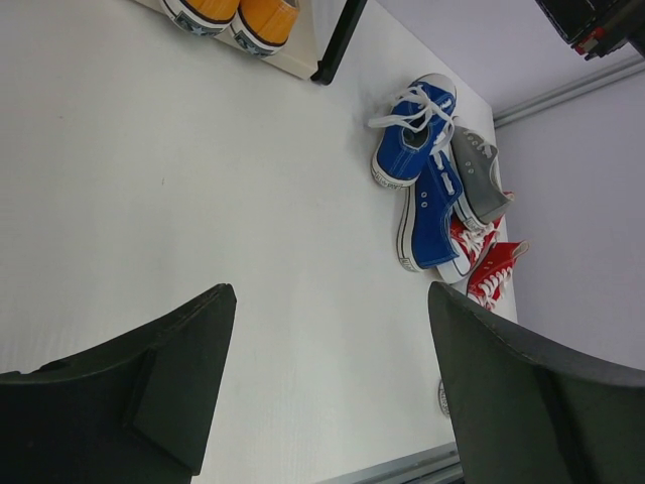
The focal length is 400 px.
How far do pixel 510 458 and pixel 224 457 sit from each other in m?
0.318

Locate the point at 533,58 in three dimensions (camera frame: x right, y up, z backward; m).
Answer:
(0.423, 0.377, -0.799)

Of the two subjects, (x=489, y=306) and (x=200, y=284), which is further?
(x=489, y=306)

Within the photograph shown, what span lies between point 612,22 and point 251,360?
0.391 m

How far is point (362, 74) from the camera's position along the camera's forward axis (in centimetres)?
59.0

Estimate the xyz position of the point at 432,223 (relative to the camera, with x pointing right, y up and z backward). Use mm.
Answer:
(146, 27, -547)

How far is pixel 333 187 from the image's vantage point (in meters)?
0.497

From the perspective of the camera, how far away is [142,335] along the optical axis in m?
0.094

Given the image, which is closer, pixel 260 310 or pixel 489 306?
pixel 260 310

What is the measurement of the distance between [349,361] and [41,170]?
0.350 m

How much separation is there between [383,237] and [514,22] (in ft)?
1.634

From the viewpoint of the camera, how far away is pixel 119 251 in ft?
1.014

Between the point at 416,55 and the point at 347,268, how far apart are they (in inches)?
18.41

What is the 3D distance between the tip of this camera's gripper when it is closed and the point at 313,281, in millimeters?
298

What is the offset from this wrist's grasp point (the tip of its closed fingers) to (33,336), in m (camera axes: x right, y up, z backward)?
(-0.199, -0.044, -0.113)

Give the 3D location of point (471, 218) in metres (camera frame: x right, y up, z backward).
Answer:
(0.221, 0.038, -0.606)

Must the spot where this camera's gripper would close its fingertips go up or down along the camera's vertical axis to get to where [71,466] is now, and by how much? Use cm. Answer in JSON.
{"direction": "down", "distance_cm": 1.7}

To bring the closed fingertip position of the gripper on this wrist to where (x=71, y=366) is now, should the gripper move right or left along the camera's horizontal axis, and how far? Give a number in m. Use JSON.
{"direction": "left", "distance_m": 0.049}

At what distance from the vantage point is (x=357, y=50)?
0.593m

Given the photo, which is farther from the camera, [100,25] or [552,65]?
[552,65]

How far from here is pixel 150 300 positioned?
31.9 cm

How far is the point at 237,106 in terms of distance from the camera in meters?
0.416

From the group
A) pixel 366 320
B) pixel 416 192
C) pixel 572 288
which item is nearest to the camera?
pixel 366 320

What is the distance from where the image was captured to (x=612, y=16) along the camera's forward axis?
27.0cm

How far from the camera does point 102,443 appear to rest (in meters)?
0.066

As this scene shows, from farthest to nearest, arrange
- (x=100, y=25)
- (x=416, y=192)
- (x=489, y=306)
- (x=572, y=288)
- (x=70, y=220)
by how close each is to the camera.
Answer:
(x=572, y=288) > (x=489, y=306) > (x=416, y=192) > (x=100, y=25) > (x=70, y=220)

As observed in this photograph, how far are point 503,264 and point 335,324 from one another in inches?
14.28
